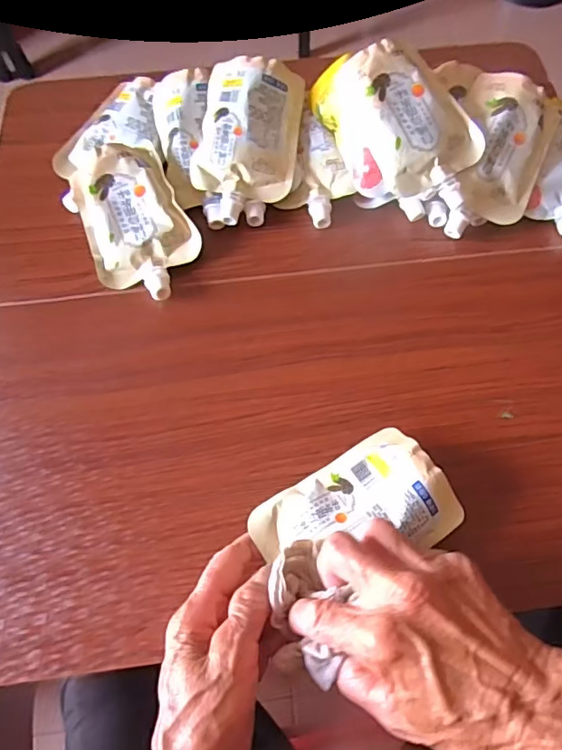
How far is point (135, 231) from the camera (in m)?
0.443
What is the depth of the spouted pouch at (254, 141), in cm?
48.1
